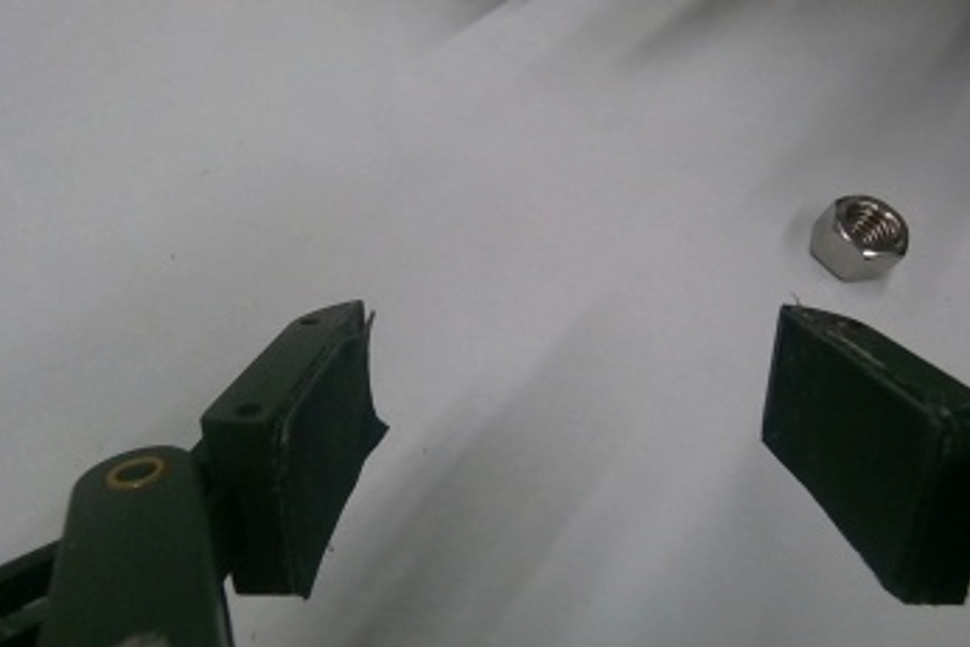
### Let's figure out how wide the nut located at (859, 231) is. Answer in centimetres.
2.2 centimetres.

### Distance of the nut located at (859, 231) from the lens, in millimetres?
162 millimetres.

